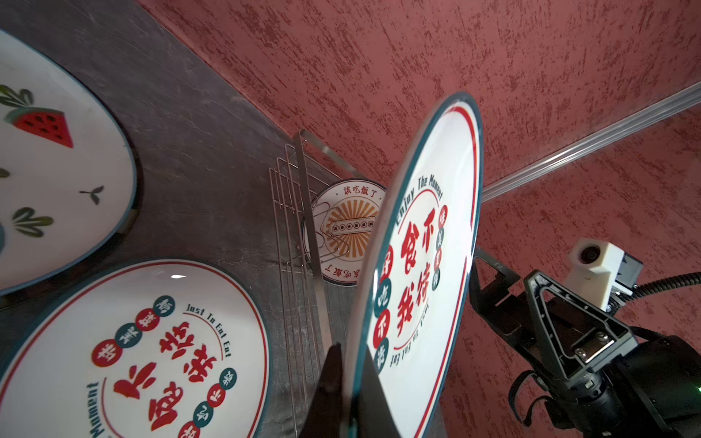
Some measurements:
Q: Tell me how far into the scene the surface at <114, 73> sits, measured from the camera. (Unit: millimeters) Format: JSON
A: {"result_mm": 295}
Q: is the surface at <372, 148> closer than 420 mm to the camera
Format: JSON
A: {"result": false}
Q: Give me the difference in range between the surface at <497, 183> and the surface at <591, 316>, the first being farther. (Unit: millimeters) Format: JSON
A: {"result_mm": 639}
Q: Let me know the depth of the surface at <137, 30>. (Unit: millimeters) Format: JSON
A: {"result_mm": 347}
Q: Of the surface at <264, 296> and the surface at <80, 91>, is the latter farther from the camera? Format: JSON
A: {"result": false}
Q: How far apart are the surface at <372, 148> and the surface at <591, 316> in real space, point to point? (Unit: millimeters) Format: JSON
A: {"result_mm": 539}
